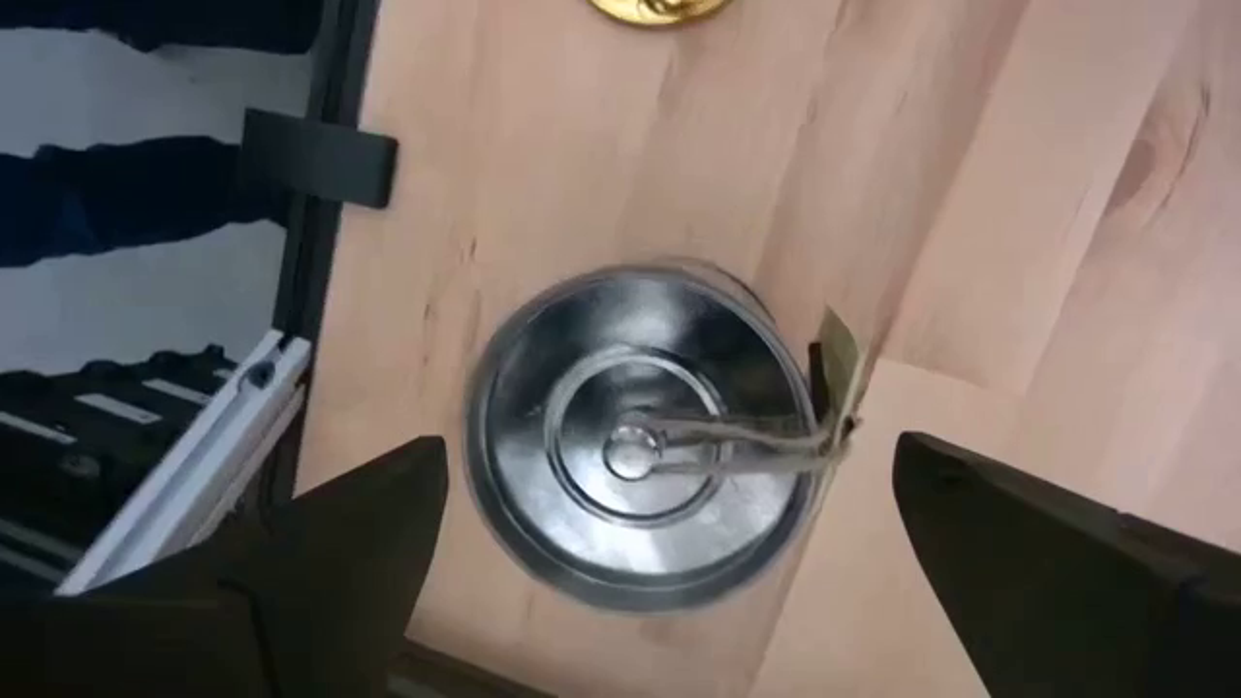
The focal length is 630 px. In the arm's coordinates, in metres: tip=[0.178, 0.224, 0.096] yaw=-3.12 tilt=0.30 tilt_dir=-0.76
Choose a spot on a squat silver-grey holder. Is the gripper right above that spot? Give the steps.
Squat silver-grey holder: at (646, 437)
Where the gripper would land: (685, 434)
Offset right in the picture: about -0.008 m
Offset up in the picture: about -0.001 m
Picture right, in the arm's axes = (cos(yaw), sin(yaw)) = (cos(-3.12), sin(-3.12)) = (-1.000, -0.022)
Picture up, in the arm's axes = (-sin(yaw), cos(yaw)) = (0.022, -1.000)
Move = offset right * picture right + offset up * picture up = -0.008 * (-1.000, -0.022) + (-0.001) * (0.022, -1.000) = (0.008, 0.001) m
New position = tip + move = (0.178, 0.224) + (0.008, 0.001) = (0.186, 0.225) m
Length of the move = sqrt(0.008^2 + 0.001^2) = 0.008 m
Lined up (within 0.02 m)? 0.008 < 0.02, so yes
